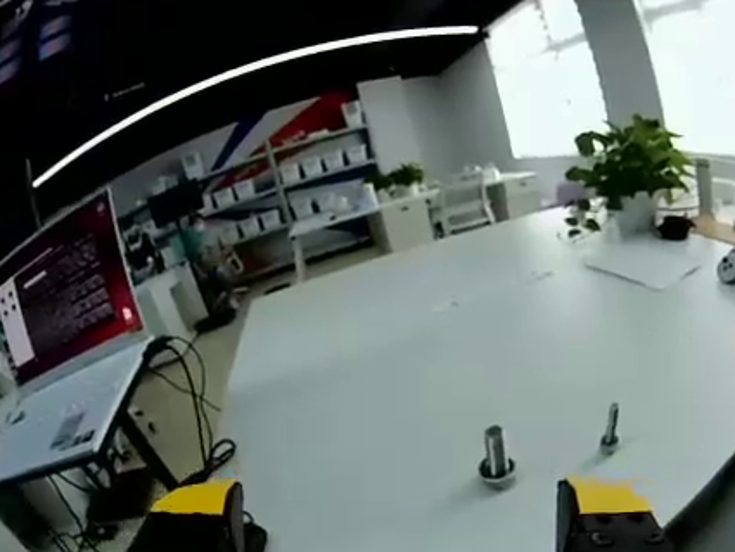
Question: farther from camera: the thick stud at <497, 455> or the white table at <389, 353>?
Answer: the white table

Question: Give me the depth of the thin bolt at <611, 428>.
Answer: 27.9 cm

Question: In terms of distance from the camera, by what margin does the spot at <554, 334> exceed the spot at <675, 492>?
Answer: 32.8 cm

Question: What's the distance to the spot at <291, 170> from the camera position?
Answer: 528.5 cm

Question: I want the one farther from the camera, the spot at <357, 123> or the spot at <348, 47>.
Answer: the spot at <357, 123>

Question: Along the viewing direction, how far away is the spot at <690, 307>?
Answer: 45.3 cm

